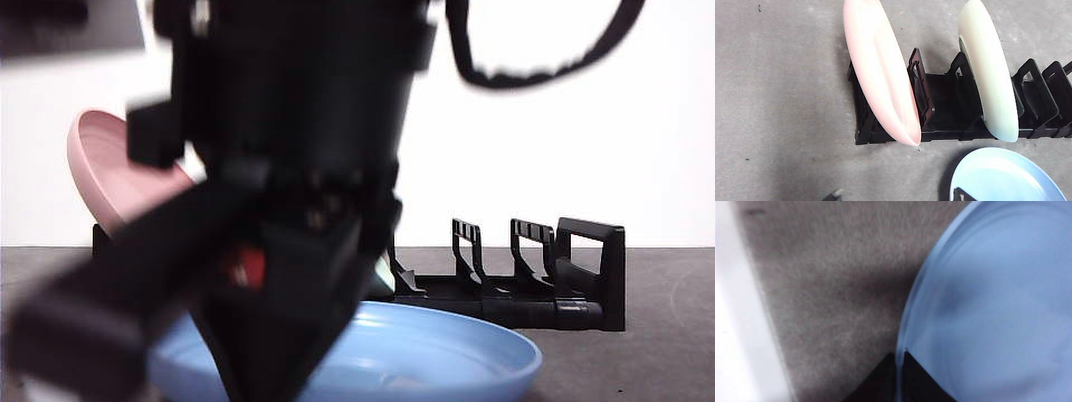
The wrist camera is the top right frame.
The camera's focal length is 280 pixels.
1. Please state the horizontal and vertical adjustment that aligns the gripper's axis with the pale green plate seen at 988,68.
right: 0.096 m, then up: 0.028 m
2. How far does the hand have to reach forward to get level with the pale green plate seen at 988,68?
around 0.198 m
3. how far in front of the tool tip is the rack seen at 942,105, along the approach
around 0.324 m
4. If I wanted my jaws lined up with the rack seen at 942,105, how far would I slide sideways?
right: 0.070 m
